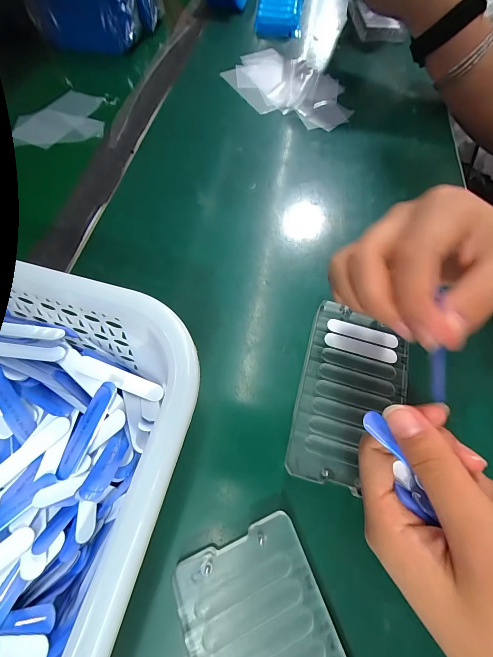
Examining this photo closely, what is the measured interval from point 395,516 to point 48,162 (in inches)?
16.31

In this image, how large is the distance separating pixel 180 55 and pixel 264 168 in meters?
0.253

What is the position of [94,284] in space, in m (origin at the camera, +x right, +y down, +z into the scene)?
(-0.077, -0.023, 0.152)

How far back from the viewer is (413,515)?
132mm

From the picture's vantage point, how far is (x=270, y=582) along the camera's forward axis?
0.539 feet

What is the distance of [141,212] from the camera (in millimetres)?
275

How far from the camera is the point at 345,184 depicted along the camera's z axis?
0.299m

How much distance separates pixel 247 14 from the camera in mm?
444

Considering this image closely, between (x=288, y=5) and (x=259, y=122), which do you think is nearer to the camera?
(x=259, y=122)

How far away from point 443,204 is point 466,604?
6.28 inches

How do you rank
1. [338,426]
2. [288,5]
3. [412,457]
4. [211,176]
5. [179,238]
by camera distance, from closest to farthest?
[412,457] → [338,426] → [179,238] → [211,176] → [288,5]

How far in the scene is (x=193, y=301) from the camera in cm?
24.1

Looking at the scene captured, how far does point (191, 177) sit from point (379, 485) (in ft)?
0.988

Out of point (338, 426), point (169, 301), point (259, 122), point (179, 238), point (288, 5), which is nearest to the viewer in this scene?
point (338, 426)

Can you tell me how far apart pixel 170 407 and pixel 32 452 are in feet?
0.331

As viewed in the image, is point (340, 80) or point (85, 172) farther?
point (340, 80)

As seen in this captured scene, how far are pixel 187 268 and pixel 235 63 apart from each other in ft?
1.091

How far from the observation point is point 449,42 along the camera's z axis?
30.1cm

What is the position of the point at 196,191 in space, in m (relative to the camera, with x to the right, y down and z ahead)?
(-0.050, -0.140, 0.294)

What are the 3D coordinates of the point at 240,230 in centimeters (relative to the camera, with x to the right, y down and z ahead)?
(-0.5, -9.3, 27.4)

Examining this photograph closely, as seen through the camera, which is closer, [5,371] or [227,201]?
[5,371]

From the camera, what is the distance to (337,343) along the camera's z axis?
0.217m

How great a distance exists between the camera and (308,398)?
0.662 ft
